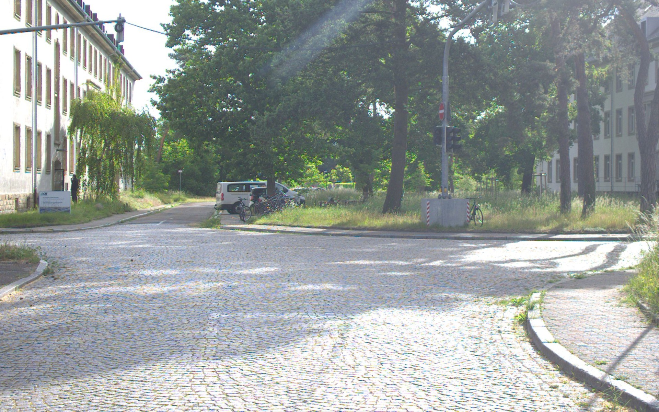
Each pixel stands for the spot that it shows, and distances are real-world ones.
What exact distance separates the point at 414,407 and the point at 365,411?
1.26ft

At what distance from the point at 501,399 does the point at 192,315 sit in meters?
5.90

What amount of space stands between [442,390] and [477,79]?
33.1 metres

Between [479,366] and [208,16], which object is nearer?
[479,366]

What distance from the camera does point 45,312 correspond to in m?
14.5

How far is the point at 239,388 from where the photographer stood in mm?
9022

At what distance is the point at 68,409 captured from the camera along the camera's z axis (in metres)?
8.07

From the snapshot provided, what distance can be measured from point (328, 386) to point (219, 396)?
0.97 metres

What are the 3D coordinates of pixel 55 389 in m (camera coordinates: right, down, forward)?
(-2.06, 1.41, 8.91)

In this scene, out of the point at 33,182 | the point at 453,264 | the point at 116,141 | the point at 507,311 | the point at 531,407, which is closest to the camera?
the point at 531,407

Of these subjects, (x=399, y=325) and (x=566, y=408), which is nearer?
(x=566, y=408)

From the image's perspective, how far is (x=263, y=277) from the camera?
19.1 metres

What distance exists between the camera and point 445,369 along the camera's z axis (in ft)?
33.4

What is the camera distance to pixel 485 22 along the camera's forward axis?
38.5m

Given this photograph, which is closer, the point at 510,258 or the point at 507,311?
the point at 507,311

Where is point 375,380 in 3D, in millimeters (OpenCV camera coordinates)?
(384, 1428, 9439)

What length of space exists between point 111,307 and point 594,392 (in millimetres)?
7424

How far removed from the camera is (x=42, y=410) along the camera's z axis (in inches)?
318

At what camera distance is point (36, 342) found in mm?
11673

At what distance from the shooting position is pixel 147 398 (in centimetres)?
842

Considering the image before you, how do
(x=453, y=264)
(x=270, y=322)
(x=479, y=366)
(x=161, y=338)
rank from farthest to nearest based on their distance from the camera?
(x=453, y=264) > (x=270, y=322) > (x=161, y=338) > (x=479, y=366)

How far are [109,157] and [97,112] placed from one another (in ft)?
10.5

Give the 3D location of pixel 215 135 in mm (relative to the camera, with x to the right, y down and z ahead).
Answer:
(-5489, -3222, 57498)
